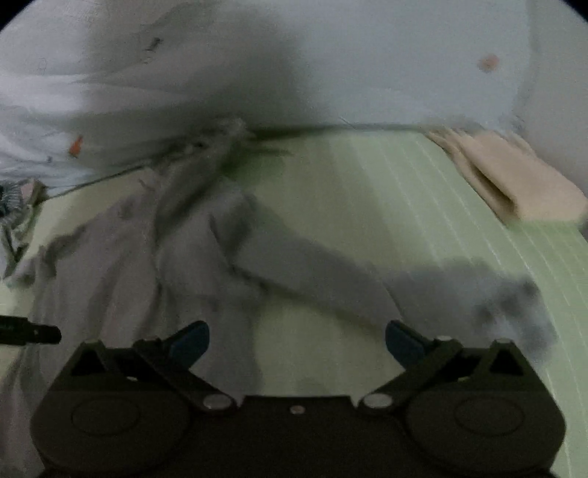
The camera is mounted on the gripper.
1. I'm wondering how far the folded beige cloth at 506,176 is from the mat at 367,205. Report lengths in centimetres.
19.4 centimetres
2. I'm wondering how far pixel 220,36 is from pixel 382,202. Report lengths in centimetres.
34.1 centimetres
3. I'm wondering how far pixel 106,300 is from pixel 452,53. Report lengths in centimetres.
62.2 centimetres
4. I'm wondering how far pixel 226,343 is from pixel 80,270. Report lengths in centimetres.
26.1 centimetres
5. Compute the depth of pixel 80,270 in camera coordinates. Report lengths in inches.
11.4 inches
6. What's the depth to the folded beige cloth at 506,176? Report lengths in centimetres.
26.6 centimetres
